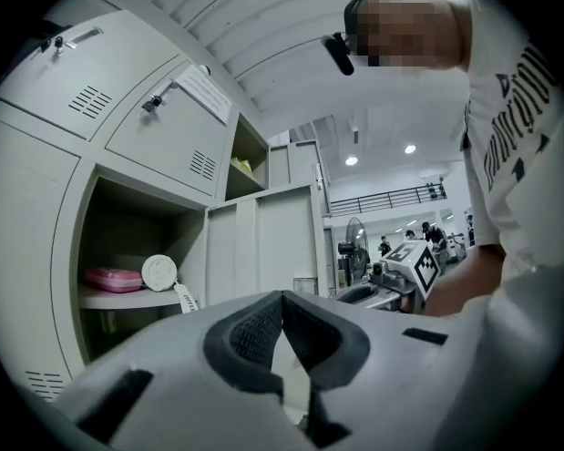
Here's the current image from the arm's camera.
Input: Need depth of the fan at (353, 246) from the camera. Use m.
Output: 1.534
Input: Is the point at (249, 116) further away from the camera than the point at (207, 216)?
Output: yes
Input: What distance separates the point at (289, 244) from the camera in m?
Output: 0.272
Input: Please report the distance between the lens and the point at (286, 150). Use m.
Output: 0.657
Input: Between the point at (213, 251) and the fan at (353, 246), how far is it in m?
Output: 1.604
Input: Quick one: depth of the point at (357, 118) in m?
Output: 3.255
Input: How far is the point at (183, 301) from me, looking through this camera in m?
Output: 0.236
